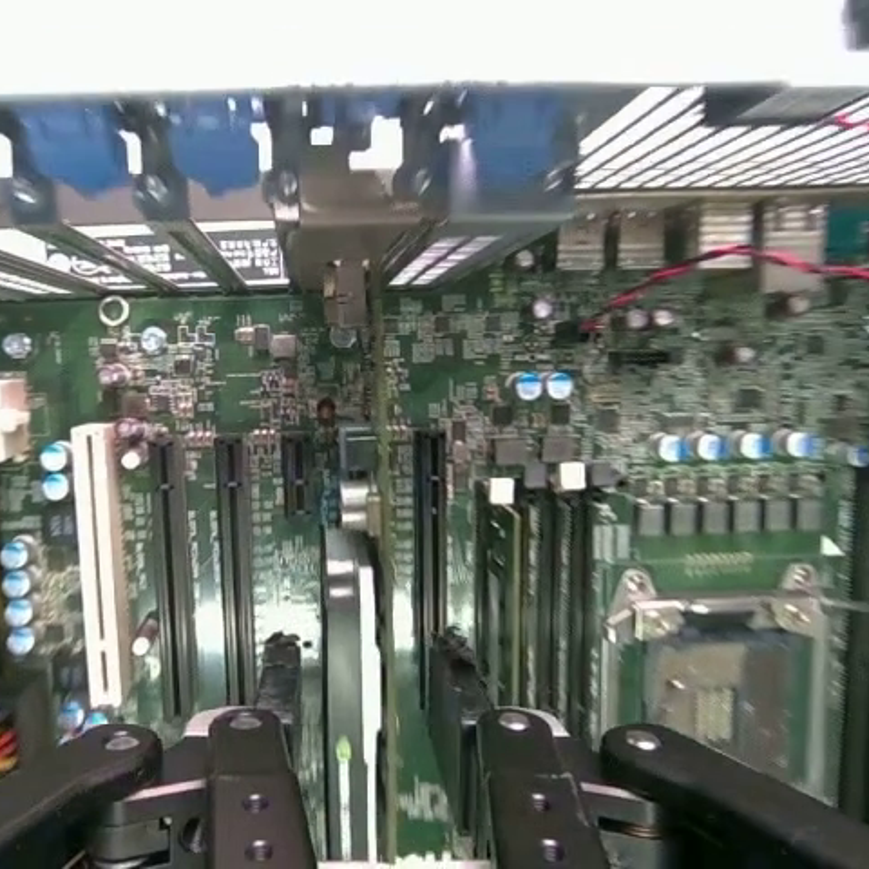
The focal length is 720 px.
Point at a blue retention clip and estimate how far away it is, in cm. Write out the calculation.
Pixel: (212, 145)
Edges: (172, 149), (255, 142)
Span in the image = sqrt((255 - 172)^2 + (149 - 142)^2) = 83 px
Real span ≈ 1.2 cm
Depth = focal length * real span / span in the image = 720 * 1.2 / 83 = 10.4 cm
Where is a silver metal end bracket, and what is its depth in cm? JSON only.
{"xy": [335, 227], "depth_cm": 11.7}
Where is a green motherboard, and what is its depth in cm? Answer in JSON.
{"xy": [205, 453], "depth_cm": 22.3}
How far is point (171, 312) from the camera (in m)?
0.218
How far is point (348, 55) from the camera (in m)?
0.068
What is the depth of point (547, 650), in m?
0.231
